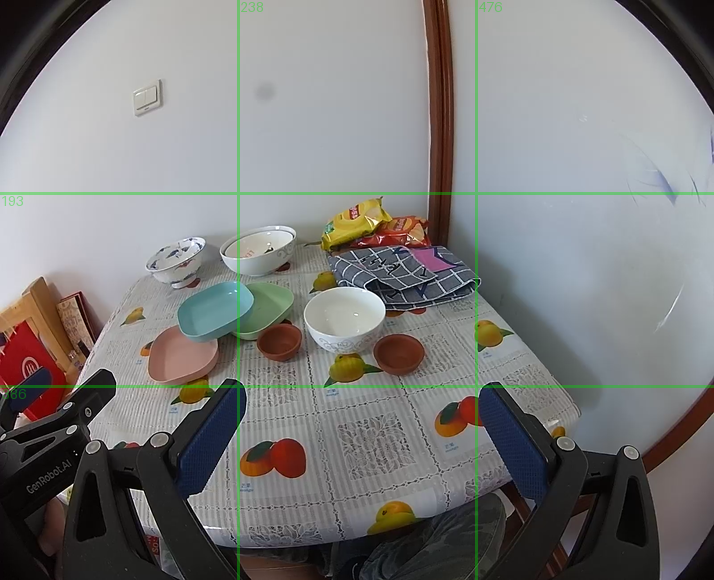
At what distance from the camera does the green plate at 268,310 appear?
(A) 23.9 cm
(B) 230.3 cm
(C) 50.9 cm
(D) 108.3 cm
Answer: C
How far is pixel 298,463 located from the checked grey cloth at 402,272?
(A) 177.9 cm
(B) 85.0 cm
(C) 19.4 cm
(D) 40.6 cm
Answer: D
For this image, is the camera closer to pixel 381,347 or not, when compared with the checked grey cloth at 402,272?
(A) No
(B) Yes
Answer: B
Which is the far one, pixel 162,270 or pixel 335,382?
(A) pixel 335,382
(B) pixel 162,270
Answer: B
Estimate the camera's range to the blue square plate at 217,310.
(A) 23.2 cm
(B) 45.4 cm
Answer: B
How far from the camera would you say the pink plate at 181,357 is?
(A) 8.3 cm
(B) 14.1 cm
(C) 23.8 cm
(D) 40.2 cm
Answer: D
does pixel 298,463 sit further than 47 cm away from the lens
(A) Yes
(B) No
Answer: B
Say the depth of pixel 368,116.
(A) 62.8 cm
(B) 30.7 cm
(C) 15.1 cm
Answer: A
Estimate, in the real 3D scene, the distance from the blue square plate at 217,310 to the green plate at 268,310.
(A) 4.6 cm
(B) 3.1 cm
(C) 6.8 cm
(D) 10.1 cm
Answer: D
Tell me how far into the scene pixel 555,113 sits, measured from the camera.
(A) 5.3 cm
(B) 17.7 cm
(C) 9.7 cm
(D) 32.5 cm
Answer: D
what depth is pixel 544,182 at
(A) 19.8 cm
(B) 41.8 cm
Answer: B
